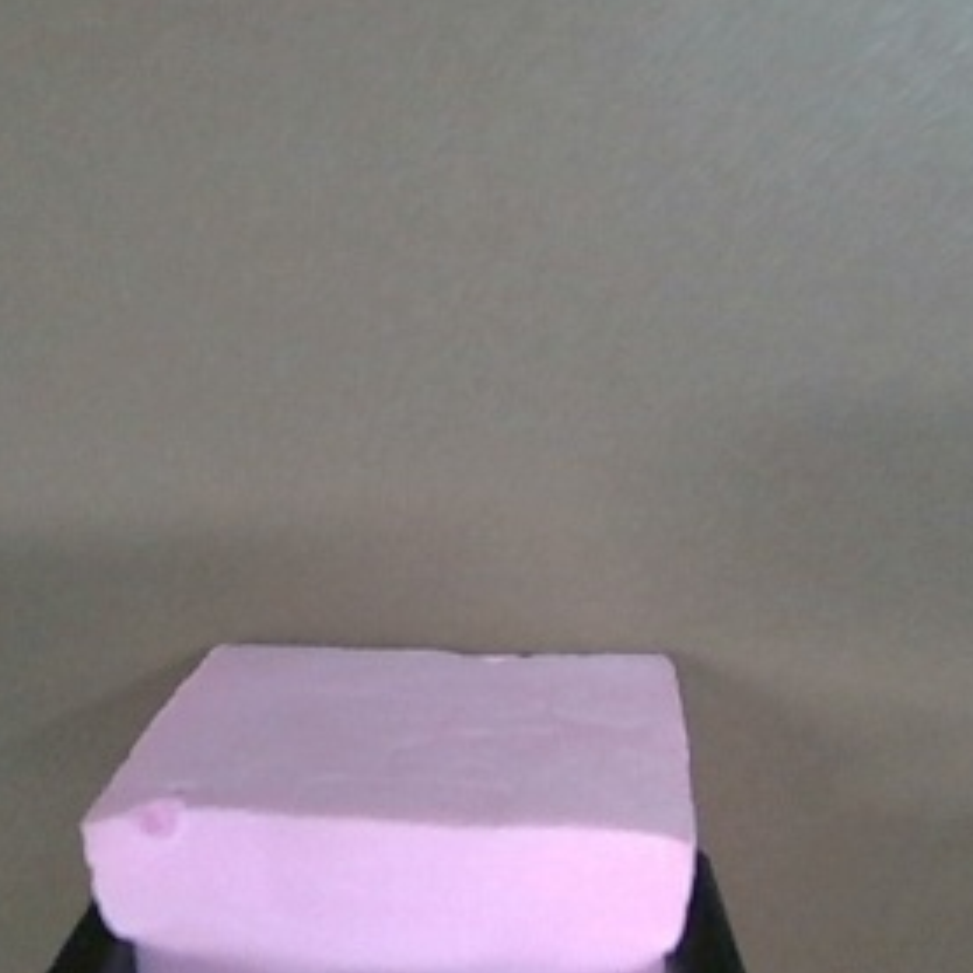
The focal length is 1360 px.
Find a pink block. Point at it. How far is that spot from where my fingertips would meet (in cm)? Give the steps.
Where the fingertips would meet: pixel (412, 911), depth ≈ 16.4 cm
Pink block: pixel (348, 813), depth ≈ 12.7 cm
Ahead = object depth - fingertip depth = 12.7 - 16.4 = -3.7 cm
Right of the fingertips ≈ -0.4 cm
Down from the fingertips ≈ -2.3 cm
Straight-line distance = sqrt(ahead^2 + right^2 + down^2) = sqrt((-3.7)^2 + (-0.4)^2 + (-2.3)^2) = 4.4 cm
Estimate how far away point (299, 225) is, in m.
0.188
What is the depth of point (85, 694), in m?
0.196
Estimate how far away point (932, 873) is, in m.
0.196
